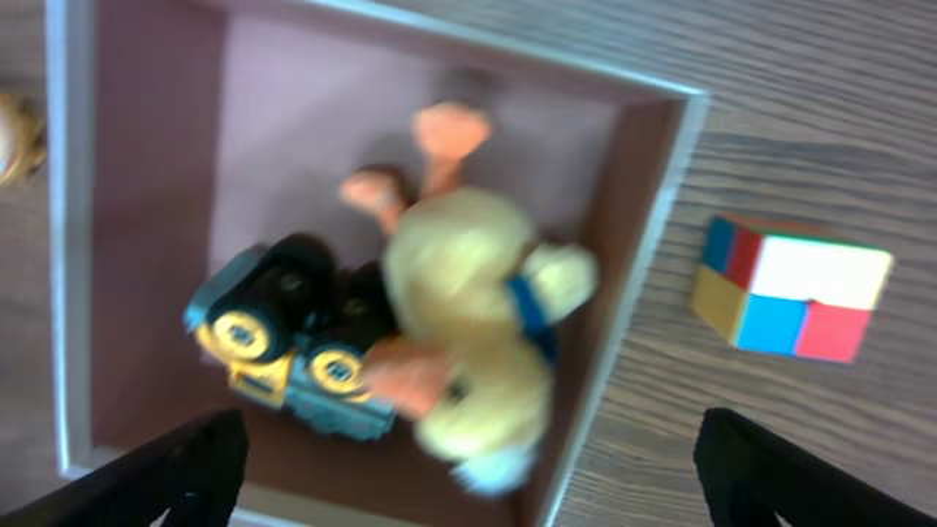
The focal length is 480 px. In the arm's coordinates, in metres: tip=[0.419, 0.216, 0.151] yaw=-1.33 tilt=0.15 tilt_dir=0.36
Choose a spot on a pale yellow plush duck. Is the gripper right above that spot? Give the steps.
Pale yellow plush duck: pixel (470, 322)
Spot straight below the gripper: (469, 284)
Offset right in the picture: about 0.001 m
Offset up in the picture: about -0.013 m
Picture right, in the arm's axes = (cos(yaw), sin(yaw)) = (cos(-1.33), sin(-1.33)) = (0.238, -0.971)
Picture up, in the arm's axes = (-sin(yaw), cos(yaw)) = (0.971, 0.238)
Move = offset right * picture right + offset up * picture up = 0.001 * (0.238, -0.971) + (-0.013) * (0.971, 0.238) = (-0.012, -0.004) m
New position = tip + move = (0.419, 0.216) + (-0.012, -0.004) = (0.407, 0.212) m
Distance to move = sqrt((-0.012)^2 + (-0.004)^2) = 0.013 m
Lined up (within 0.02 m)? 0.013 < 0.02, so yes
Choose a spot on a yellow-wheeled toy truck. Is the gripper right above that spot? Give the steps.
Yellow-wheeled toy truck: pixel (287, 344)
Spot straight below the gripper: (469, 284)
Offset right in the picture: about -0.076 m
Offset up in the picture: about -0.030 m
Picture right, in the arm's axes = (cos(yaw), sin(yaw)) = (cos(-1.33), sin(-1.33)) = (0.238, -0.971)
Picture up, in the arm's axes = (-sin(yaw), cos(yaw)) = (0.971, 0.238)
Move = offset right * picture right + offset up * picture up = -0.076 * (0.238, -0.971) + (-0.030) * (0.971, 0.238) = (-0.047, 0.067) m
New position = tip + move = (0.419, 0.216) + (-0.047, 0.067) = (0.372, 0.283) m
Distance to move = sqrt((-0.047)^2 + 0.067^2) = 0.082 m
Lined up (within 0.02 m)? 0.082 >= 0.02, so no
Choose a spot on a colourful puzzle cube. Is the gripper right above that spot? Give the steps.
Colourful puzzle cube: pixel (789, 287)
Spot straight below the gripper: (469, 284)
Offset right in the picture: about 0.129 m
Offset up in the picture: about -0.002 m
Picture right, in the arm's axes = (cos(yaw), sin(yaw)) = (cos(-1.33), sin(-1.33)) = (0.238, -0.971)
Picture up, in the arm's axes = (-sin(yaw), cos(yaw)) = (0.971, 0.238)
Move = offset right * picture right + offset up * picture up = 0.129 * (0.238, -0.971) + (-0.002) * (0.971, 0.238) = (0.029, -0.126) m
New position = tip + move = (0.419, 0.216) + (0.029, -0.126) = (0.448, 0.090) m
Distance to move = sqrt(0.029^2 + (-0.126)^2) = 0.129 m
Lined up (within 0.02 m)? 0.129 >= 0.02, so no
